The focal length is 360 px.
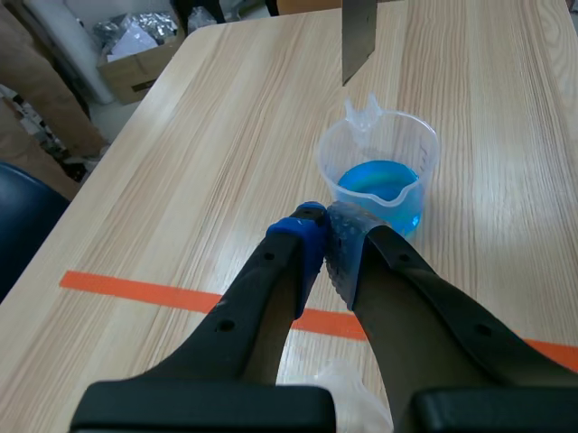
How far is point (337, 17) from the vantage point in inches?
22.93

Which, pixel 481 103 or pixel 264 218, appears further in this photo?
pixel 481 103

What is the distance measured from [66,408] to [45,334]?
0.085m

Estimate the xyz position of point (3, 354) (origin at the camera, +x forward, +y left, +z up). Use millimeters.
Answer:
(343, 282, -129)

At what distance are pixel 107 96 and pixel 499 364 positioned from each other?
8.467 ft

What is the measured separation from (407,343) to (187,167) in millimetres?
415

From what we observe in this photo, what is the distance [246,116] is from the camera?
1.576ft

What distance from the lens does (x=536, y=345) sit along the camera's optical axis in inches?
9.70

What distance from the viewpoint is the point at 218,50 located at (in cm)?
61.2

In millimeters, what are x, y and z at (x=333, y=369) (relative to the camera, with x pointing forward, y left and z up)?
(268, -31, -111)

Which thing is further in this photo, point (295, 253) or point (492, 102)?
point (492, 102)

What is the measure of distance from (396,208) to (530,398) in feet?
0.766

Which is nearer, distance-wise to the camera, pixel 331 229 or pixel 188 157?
pixel 331 229

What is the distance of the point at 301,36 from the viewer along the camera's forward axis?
0.574 meters

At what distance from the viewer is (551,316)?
255 millimetres

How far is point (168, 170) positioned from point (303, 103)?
196 millimetres

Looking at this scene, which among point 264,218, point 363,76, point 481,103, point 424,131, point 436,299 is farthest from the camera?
point 363,76

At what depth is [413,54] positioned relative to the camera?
1.568 feet

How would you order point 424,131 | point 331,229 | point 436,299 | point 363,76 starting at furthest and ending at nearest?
point 363,76, point 424,131, point 331,229, point 436,299

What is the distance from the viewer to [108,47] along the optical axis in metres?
2.131

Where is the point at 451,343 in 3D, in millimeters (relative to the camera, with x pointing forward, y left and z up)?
(58, -26, -20)

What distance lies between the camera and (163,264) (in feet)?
1.192

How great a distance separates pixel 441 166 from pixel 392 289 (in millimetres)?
317
